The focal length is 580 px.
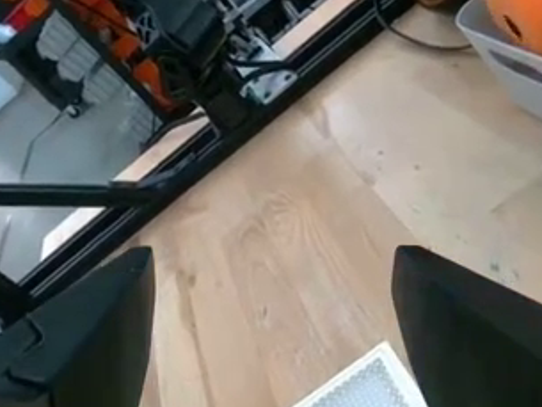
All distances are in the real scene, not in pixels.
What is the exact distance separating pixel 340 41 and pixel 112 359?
0.61m

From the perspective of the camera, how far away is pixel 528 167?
39.4 cm

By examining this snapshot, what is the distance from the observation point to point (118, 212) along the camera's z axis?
701mm

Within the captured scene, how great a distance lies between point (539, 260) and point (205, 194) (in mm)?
372

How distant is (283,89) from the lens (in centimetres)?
64.4

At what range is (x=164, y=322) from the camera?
0.53 metres

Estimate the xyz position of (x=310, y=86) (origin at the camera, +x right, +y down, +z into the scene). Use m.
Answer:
(0.043, -0.133, 0.648)

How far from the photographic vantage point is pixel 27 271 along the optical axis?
74.6 centimetres

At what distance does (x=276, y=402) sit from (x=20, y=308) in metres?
0.43

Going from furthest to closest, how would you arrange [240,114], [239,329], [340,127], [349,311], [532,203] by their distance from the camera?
[240,114], [340,127], [239,329], [349,311], [532,203]

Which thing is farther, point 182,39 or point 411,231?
point 182,39

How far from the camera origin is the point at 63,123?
4311 millimetres

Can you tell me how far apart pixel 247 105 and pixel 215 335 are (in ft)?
0.93

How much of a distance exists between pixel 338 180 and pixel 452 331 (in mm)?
424

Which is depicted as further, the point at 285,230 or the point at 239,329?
the point at 285,230

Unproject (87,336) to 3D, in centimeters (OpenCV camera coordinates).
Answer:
(-2.2, 1.6, 6.8)

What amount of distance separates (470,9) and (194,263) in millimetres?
326

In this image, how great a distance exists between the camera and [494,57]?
0.39m

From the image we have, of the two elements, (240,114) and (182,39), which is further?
(240,114)

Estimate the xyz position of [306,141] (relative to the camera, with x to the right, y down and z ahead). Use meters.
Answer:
(0.034, -0.063, 0.584)

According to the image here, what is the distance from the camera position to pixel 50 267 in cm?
72.3

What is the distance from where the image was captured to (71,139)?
152.68 inches

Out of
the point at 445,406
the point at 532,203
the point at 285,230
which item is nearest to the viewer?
the point at 445,406
